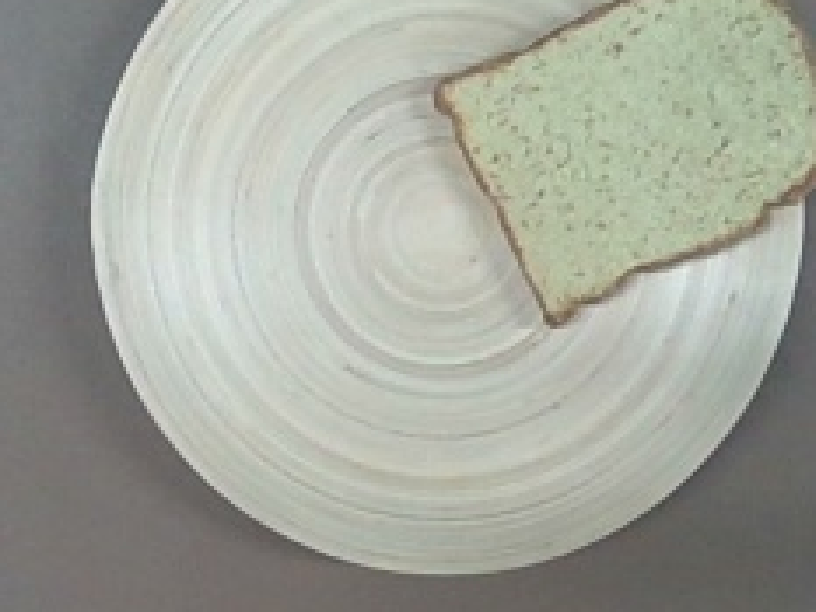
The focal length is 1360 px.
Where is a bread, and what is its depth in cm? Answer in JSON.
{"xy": [642, 138], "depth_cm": 56.7}
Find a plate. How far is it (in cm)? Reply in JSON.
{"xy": [355, 271], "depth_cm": 61.2}
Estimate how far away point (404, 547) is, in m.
0.61
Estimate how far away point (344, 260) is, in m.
0.61
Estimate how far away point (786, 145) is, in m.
0.55
